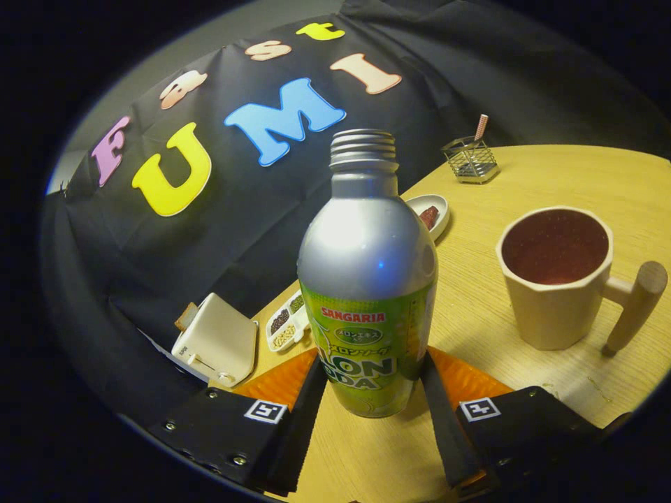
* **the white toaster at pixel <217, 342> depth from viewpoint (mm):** 358
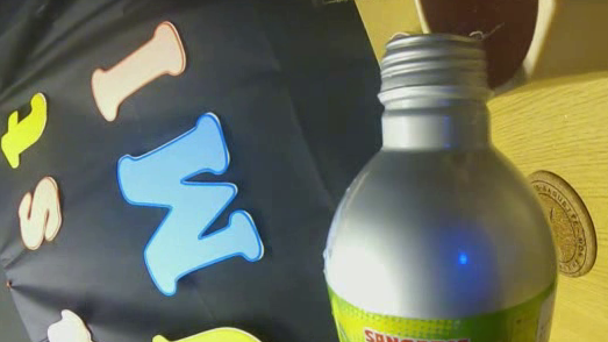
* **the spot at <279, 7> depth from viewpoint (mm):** 826
